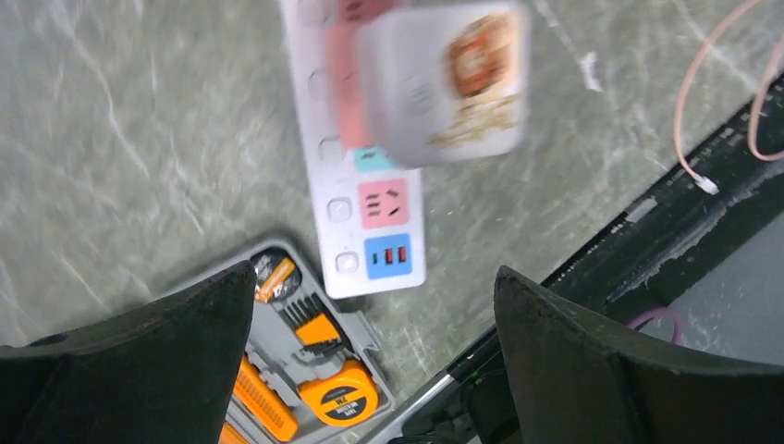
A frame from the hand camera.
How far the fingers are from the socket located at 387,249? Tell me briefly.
Close to 15.1 cm.
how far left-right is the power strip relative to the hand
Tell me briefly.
1.2 cm to the left or so.
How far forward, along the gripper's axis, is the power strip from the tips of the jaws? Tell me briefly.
Estimated 11.1 cm.
